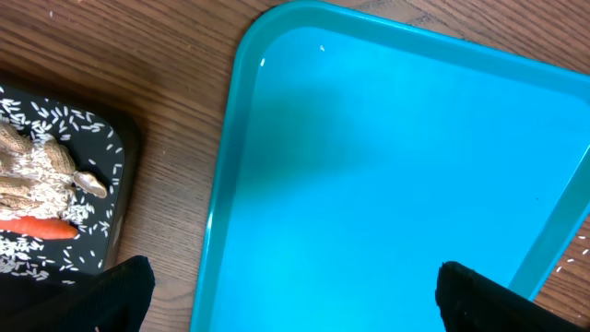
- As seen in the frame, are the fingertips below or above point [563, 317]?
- The fingertips appear above point [563, 317] in the frame.
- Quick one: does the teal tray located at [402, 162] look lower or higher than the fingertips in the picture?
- The teal tray located at [402, 162] is higher in the picture.
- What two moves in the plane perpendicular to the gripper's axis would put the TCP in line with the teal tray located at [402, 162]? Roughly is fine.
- It's 9 centimetres right and 3 centimetres down.
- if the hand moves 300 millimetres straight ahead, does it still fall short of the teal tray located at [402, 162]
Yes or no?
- no
